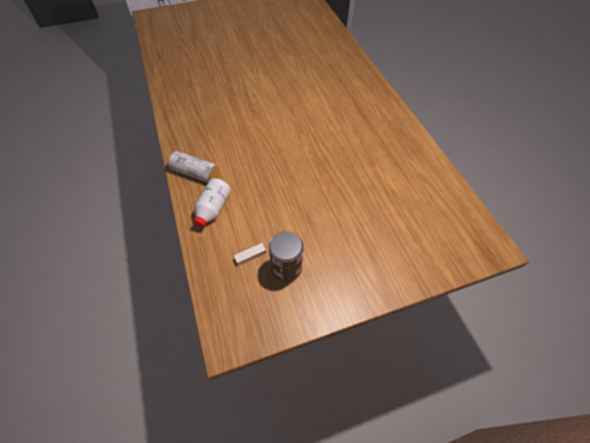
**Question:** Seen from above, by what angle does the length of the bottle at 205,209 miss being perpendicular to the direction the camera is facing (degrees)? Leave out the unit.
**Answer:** 72

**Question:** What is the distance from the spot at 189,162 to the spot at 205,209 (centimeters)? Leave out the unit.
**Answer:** 16.6

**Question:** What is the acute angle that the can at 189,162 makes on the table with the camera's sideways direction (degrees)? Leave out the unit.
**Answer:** 23

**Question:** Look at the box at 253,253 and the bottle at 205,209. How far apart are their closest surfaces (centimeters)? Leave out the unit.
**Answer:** 10.7

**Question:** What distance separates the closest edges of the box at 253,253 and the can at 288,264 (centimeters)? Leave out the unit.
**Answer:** 2.6

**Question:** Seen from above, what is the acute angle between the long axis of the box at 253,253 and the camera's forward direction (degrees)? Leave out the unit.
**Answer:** 62

